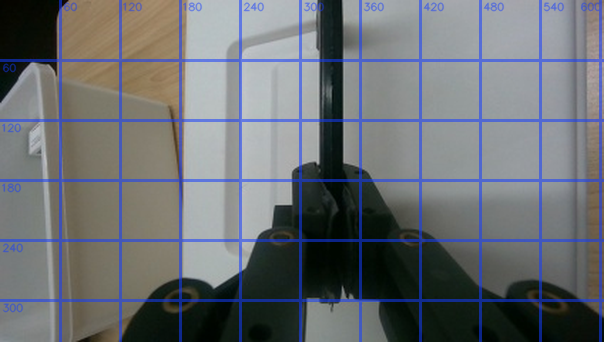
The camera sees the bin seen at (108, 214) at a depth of 270 mm.
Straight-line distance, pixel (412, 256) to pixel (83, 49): 615 mm.
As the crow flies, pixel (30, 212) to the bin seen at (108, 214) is 163 mm.
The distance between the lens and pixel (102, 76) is 463 mm.
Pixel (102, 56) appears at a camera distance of 464 mm.
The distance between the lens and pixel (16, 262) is 336 mm.
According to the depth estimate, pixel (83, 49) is 501 mm from the camera.
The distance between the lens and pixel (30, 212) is 352 mm.
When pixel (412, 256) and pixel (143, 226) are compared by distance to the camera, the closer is pixel (412, 256).
